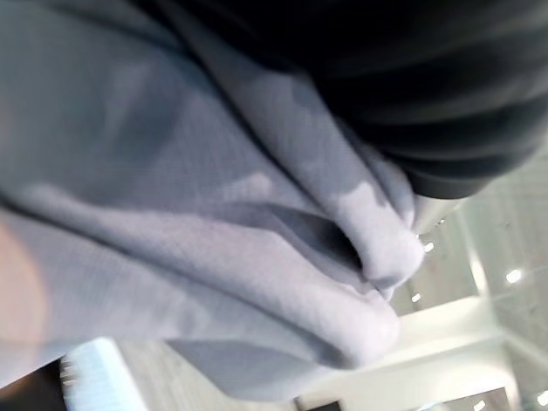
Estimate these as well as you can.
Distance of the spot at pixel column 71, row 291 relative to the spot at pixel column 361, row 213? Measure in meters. About 0.069 m.
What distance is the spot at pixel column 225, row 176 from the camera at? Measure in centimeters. About 6.1 cm.
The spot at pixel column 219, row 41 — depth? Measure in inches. About 2.3 in.
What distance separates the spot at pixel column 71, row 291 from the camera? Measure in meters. About 0.062 m.
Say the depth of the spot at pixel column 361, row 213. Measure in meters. About 0.066 m.
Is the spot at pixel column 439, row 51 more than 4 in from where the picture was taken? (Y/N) N.
